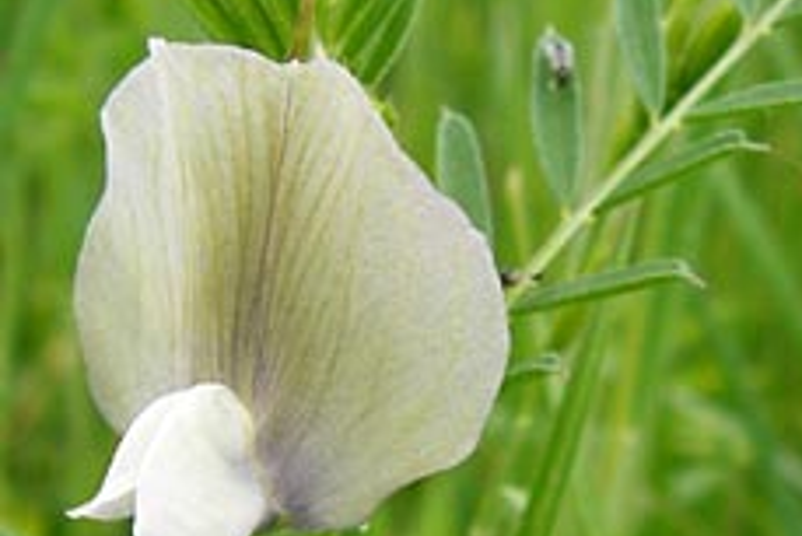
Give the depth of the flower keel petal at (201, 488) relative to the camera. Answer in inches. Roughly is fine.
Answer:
9
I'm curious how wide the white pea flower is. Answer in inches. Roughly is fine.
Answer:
1
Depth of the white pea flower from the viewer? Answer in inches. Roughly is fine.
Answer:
9
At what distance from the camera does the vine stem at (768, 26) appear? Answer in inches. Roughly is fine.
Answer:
11
